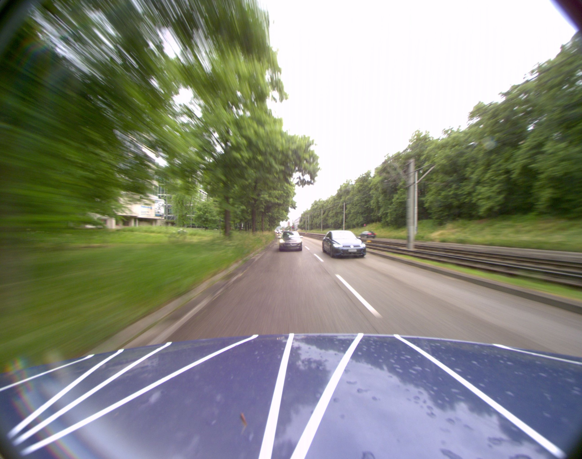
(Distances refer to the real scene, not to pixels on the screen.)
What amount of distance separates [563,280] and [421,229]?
98.6ft

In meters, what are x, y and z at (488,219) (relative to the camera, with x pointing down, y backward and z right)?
(-1.48, -25.40, 24.45)

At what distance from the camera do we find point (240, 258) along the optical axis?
902 centimetres

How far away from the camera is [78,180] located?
4741 mm

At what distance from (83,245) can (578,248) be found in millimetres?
26677

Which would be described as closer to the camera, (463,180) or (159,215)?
(463,180)

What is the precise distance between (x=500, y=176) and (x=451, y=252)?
21.6 m

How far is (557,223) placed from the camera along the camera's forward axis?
59.8 ft

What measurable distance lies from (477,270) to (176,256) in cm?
1229

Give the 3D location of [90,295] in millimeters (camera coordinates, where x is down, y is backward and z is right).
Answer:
(890, -2841, -2806)

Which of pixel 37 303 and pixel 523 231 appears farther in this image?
pixel 523 231

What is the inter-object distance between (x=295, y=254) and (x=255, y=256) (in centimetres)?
291

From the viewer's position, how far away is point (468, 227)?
2620cm

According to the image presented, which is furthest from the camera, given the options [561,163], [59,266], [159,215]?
[159,215]

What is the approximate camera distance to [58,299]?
109 inches

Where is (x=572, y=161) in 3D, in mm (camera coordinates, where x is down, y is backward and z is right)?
(-5686, -16549, 22662)

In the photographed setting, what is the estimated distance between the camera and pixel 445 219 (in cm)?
3012

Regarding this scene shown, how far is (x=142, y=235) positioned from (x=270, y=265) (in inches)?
978

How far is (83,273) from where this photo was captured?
4683 millimetres

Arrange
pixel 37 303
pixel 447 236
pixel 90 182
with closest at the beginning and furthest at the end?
pixel 37 303 → pixel 90 182 → pixel 447 236

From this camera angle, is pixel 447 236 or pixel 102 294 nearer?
pixel 102 294

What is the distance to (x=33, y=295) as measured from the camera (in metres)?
3.16

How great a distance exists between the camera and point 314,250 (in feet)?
53.6
